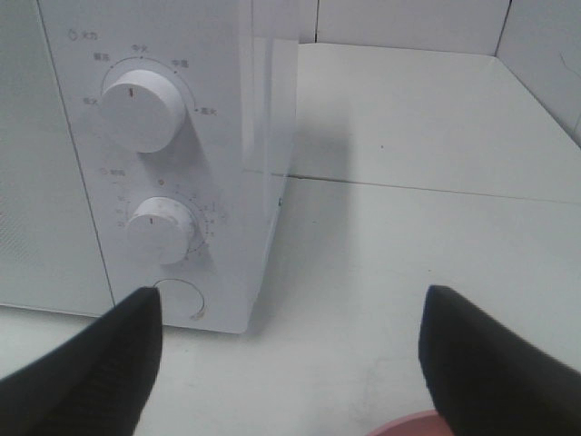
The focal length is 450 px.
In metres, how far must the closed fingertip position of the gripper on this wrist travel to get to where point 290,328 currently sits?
0.237

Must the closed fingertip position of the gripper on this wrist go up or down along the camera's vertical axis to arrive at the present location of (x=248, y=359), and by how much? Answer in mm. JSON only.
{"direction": "down", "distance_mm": 81}

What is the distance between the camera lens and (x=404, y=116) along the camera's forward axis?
0.707 m

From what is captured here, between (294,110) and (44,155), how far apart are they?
287 millimetres

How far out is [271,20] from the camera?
28.6 cm

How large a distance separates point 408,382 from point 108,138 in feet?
0.815

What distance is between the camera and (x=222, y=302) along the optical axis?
303mm

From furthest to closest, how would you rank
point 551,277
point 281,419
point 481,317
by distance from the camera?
point 551,277 → point 281,419 → point 481,317

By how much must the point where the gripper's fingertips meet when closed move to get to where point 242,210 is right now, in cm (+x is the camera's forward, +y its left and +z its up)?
(14.0, 2.8, 2.6)

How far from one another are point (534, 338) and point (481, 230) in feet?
0.453

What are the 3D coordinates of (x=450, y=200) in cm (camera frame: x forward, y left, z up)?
(51.3, -18.1, 0.0)

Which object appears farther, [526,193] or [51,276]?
[526,193]

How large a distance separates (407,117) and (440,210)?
0.822 feet

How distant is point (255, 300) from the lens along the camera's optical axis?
0.343m

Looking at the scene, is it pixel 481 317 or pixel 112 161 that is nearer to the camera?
pixel 481 317

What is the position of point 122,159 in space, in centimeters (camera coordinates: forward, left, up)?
(25.0, 9.3, 2.2)

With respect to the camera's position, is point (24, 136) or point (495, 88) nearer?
point (24, 136)

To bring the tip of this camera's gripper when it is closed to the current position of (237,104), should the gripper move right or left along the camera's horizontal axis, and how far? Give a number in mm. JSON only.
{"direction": "left", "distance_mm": 27}

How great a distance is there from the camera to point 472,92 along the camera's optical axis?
32.23 inches

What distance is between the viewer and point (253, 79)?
25.0 centimetres

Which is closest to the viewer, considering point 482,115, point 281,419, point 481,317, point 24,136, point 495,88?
point 481,317

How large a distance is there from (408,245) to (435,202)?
0.094m

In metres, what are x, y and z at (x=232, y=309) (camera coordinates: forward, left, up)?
(0.305, 0.039, -0.073)

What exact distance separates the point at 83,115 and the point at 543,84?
29.76 inches

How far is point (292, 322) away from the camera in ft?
1.157

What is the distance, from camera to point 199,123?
0.764ft

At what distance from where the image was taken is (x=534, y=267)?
16.83 inches
